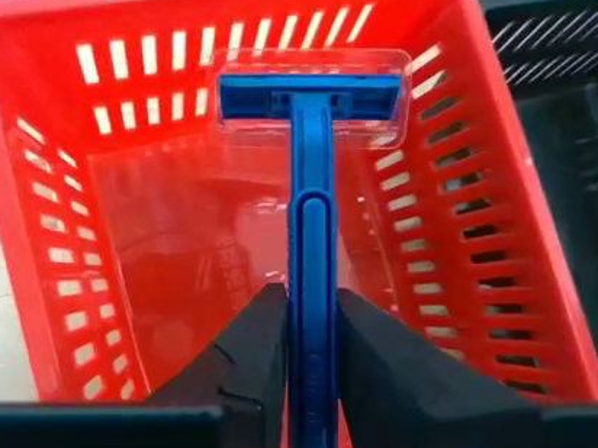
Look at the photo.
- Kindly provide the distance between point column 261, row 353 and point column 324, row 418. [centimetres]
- Around 2.5cm
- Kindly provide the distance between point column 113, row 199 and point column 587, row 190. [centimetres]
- Around 17.7cm
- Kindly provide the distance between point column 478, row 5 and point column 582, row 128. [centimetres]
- Around 10.6cm
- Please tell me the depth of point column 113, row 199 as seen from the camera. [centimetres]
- Around 13.7cm
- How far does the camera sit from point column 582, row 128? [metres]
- Around 0.193m
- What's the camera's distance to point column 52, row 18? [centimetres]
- Around 8.6cm
